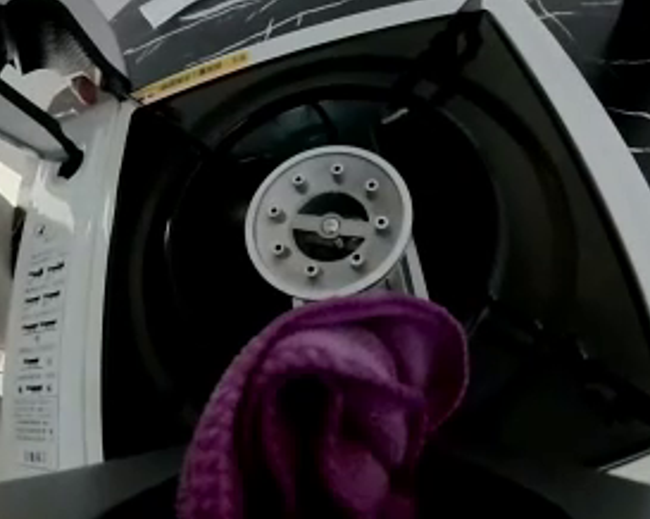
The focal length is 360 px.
Work out how far point (382,122) is from the camera's viewpoint.
=> about 14.3 centimetres
Work out how far the round silver burner at pixel (332,222) is from the camera's viewpoint.
=> about 14.1 centimetres
Work out how far the bunched purple cloth at pixel (322,413) is from the camera's viewpoint.
=> about 8.0 centimetres
